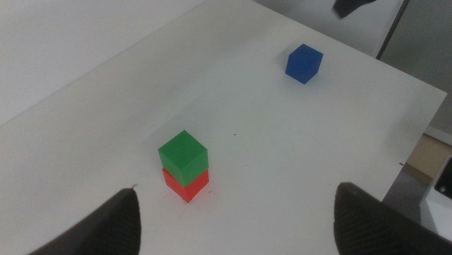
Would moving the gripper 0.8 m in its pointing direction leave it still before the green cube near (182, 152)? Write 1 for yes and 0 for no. 0
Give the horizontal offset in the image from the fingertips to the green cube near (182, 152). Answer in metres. 0.065 m left
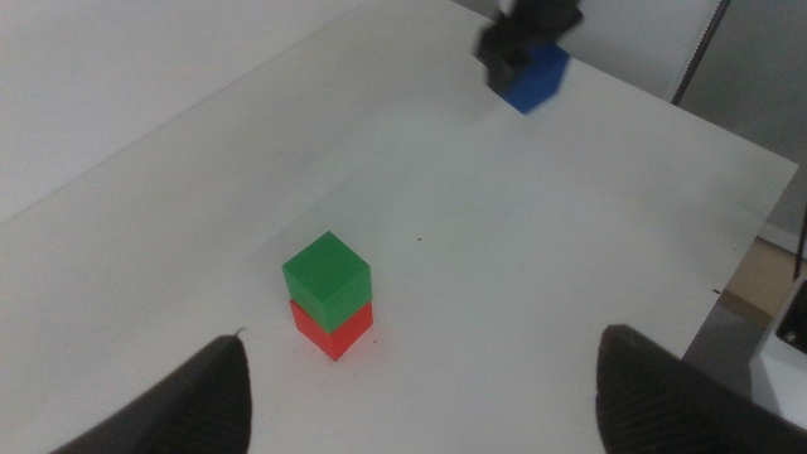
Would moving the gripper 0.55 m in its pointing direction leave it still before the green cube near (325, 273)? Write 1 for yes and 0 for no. 0
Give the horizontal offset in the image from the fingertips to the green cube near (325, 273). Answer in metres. 0.064 m left
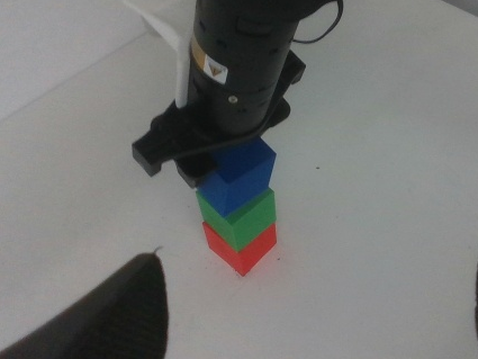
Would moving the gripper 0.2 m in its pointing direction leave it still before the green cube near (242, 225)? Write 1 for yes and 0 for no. 1
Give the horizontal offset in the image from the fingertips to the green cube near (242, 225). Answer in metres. 0.058 m left
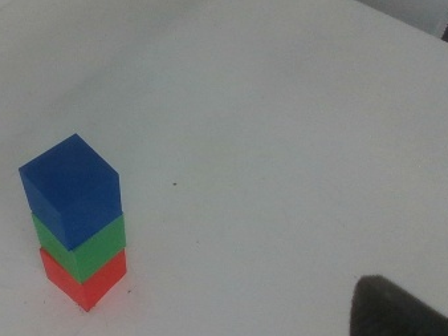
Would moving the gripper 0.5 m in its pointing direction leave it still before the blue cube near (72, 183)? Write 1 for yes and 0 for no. 0
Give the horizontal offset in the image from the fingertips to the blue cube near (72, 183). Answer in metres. 0.056 m left
